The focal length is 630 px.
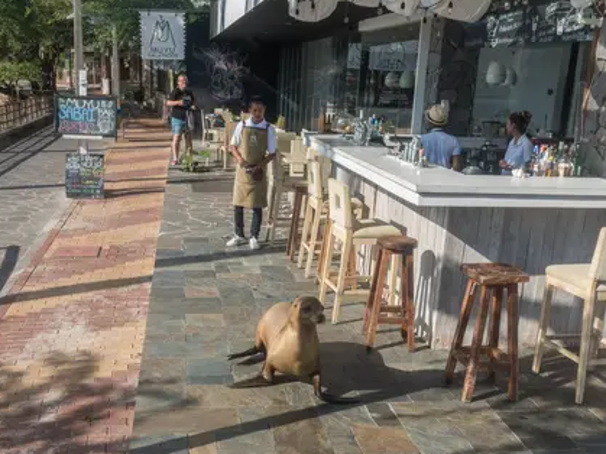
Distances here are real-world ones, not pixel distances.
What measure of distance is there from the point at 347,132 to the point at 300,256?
2.27 metres

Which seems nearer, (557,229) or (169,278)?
(557,229)

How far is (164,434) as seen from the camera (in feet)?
11.0

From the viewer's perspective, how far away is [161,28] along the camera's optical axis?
17.6m

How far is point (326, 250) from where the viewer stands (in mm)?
5299

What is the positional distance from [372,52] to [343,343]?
8810mm

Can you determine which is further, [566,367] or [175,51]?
[175,51]

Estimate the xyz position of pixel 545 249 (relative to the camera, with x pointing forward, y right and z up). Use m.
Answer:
(4.55, 1.72, -0.16)

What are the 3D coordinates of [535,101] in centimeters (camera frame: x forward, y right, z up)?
(938, 340, 183)

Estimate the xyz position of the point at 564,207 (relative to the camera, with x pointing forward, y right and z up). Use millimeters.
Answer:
(4199, 1706, 128)

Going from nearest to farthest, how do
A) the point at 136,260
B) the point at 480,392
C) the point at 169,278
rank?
the point at 480,392, the point at 169,278, the point at 136,260

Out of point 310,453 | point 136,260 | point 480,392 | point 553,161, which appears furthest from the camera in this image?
point 136,260

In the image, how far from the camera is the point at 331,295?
5.68m

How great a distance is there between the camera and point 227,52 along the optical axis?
2023 cm

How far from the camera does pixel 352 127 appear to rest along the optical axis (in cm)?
801

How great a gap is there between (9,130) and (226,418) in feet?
55.8

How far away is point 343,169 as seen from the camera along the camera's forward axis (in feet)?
22.4

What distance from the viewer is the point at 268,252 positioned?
687 cm

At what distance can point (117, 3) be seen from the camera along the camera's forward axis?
875 inches

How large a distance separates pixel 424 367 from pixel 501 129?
19.4ft

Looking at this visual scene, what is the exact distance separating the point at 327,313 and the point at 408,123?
20.7 ft

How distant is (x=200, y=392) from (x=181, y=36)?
51.1ft

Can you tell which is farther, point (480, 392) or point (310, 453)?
point (480, 392)
